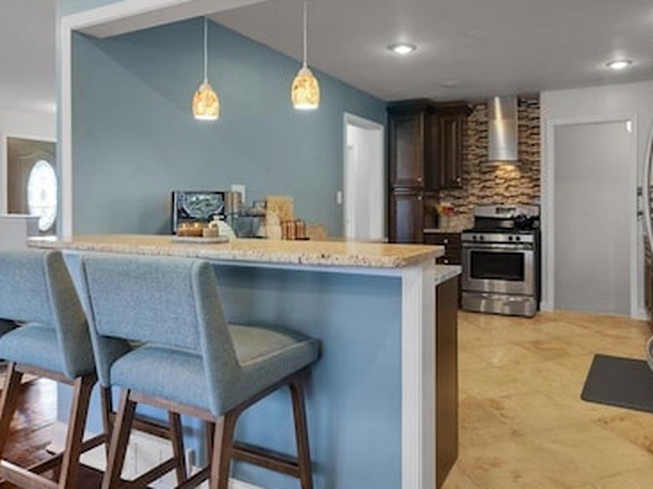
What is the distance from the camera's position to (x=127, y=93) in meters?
2.79

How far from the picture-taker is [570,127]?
16.5 ft

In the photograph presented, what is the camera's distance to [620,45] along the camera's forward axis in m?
3.45

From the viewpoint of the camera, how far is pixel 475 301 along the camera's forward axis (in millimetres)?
5314

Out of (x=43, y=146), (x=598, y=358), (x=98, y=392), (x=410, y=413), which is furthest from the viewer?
(x=43, y=146)

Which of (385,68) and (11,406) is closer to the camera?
(11,406)

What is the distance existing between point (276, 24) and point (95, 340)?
8.05 ft

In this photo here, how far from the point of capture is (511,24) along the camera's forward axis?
309 cm

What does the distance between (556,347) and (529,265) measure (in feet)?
3.95

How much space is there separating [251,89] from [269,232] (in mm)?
1244

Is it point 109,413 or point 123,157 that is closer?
point 109,413

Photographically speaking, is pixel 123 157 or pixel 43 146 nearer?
pixel 123 157

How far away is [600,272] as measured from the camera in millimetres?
5060

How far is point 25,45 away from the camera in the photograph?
4258mm

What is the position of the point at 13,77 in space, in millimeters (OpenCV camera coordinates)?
(-3221, -1770, 5433)

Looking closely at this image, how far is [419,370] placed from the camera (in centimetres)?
158

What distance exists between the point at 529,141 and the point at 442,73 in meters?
1.57

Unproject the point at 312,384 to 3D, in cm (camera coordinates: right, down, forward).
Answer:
(-4, 51, 186)

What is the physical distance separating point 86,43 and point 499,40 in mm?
2666

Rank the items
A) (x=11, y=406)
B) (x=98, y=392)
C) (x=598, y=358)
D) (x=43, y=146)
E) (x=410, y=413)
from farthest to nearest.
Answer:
(x=43, y=146) → (x=598, y=358) → (x=98, y=392) → (x=11, y=406) → (x=410, y=413)

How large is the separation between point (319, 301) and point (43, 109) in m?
7.18

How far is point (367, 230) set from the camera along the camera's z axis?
5961 mm

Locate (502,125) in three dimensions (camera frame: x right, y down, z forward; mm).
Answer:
(1985, -1338, 5228)
